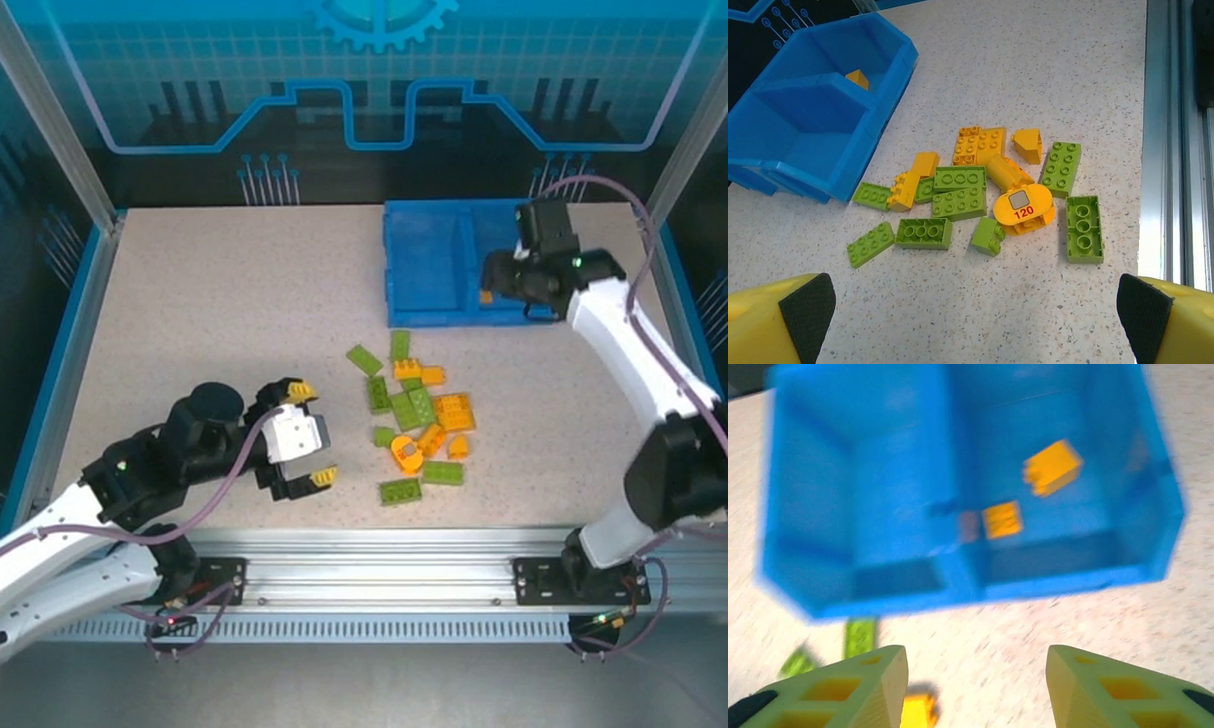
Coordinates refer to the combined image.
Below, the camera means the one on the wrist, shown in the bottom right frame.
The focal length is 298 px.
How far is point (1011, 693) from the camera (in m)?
0.278
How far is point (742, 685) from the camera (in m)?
0.338
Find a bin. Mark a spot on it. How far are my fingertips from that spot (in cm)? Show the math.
Where the fingertips would meet: pixel (976, 659), depth ≈ 9.3 cm
Bin: pixel (881, 478), depth ≈ 35.3 cm
Forward = object depth - fingertip depth = 35.3 - 9.3 = 26.0 cm
Right of the fingertips ≈ -11.0 cm
Down from the fingertips ≈ -11.9 cm
Straight-line distance = √(forward² + right² + down²) = √(26.0² + (-11.0)² + (-11.9)²) = 30.6 cm
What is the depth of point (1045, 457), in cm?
28.4
